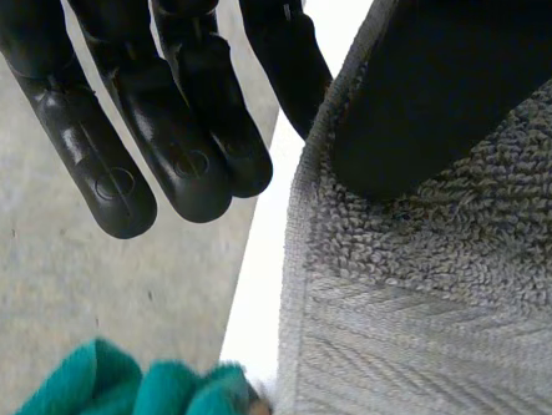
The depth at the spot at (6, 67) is 51.9 cm.
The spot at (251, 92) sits 61.2 cm from the camera.
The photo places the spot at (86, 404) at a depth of 27.5 cm.
